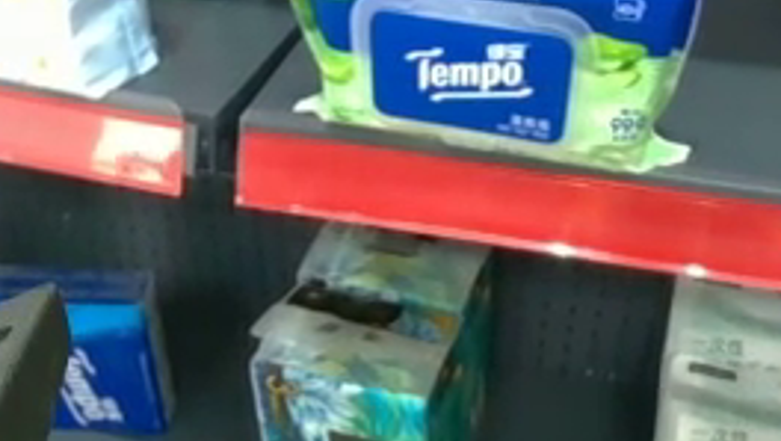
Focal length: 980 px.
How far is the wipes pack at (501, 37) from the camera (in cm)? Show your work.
Actual size ~ 18.1 cm
Edges: (299, 20), (685, 53)
Apparent size = sqrt((685 - 299)**2 + (53 - 20)**2) = 387 px
Distance = focal length * actual size / apparent size = 980 * 18.1 / 387 = 45.8 cm
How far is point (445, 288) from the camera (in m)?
0.725
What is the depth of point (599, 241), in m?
0.480
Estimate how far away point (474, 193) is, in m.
0.488
